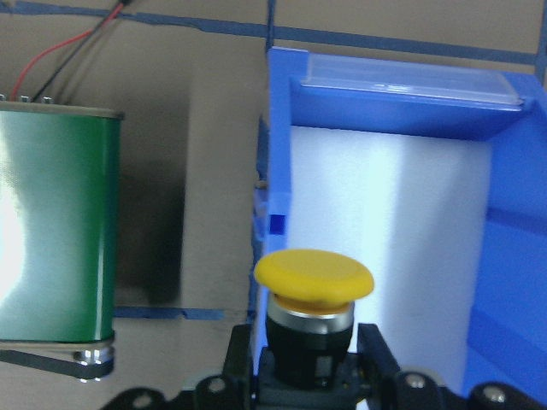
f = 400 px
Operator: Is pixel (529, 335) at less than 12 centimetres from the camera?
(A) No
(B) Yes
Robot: (A) No
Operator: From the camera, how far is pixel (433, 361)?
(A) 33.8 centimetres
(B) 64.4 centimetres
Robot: (A) 33.8 centimetres
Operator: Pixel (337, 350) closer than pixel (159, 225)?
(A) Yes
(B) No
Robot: (A) Yes
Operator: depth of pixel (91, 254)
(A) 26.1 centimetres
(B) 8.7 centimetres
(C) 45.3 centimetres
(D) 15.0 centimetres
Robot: (A) 26.1 centimetres
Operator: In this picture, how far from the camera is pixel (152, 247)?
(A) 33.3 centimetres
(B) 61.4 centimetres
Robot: (A) 33.3 centimetres
